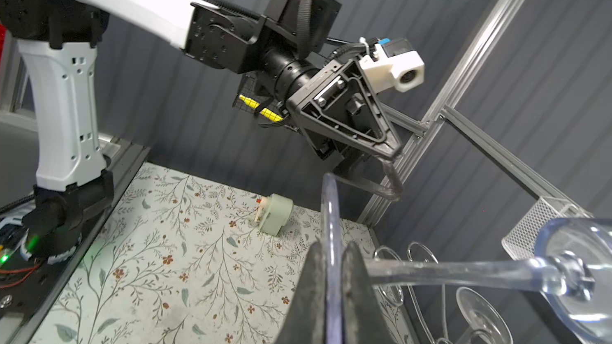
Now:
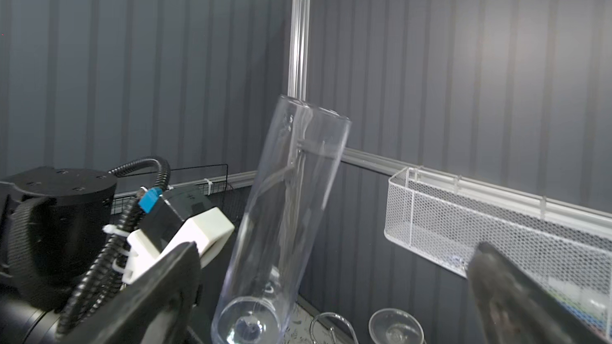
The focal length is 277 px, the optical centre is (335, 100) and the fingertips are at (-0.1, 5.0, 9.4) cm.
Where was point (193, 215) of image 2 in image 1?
[405, 52]
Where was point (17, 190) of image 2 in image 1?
out of view
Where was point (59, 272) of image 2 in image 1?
[311, 43]
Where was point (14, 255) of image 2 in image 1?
[300, 17]
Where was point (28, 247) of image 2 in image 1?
[309, 14]
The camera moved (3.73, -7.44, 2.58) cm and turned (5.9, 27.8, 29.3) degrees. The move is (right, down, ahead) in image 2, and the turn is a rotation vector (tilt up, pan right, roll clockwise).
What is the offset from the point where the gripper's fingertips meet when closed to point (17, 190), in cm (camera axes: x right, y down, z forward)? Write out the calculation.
Same point in image 1: out of view, so can't triangulate
Depth by eye ≈ 18.4 cm
Right of the camera ≈ -21.3 cm
Down from the camera ≈ 5.6 cm
Offset = (right, down, depth) - fingertips = (-21.3, 5.6, 18.4) - (-0.1, 5.0, 9.4) = (-21.2, 0.6, 9.0) cm
Between the fingers? no
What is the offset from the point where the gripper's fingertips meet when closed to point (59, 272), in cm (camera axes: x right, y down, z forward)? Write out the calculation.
Same point in image 1: (311, 43)
Lens distortion: small, but non-square pixels can throw off triangulation
Depth by eye ≈ 18.9 cm
Right of the camera ≈ -18.9 cm
Down from the camera ≈ 11.1 cm
Offset = (right, down, depth) - fingertips = (-18.9, 11.1, 18.9) - (-0.1, 5.0, 9.4) = (-18.8, 6.1, 9.5) cm
Between the fingers? no
